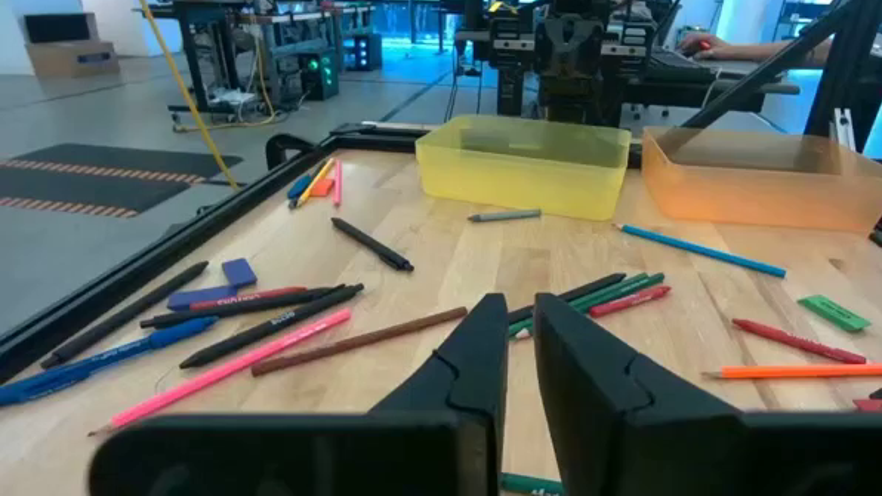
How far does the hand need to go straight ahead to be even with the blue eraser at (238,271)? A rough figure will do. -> Around 12 inches forward.
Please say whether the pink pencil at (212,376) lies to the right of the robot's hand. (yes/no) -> no
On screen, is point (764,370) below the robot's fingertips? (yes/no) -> Yes.
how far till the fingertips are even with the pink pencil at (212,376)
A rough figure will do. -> It's 7 inches.
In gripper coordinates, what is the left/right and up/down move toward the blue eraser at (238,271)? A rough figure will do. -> The gripper should go 9 inches to the left and 5 inches down.
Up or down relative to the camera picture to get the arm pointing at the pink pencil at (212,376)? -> Down in the wrist-cam view.
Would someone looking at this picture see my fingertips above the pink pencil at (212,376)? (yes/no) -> Yes.
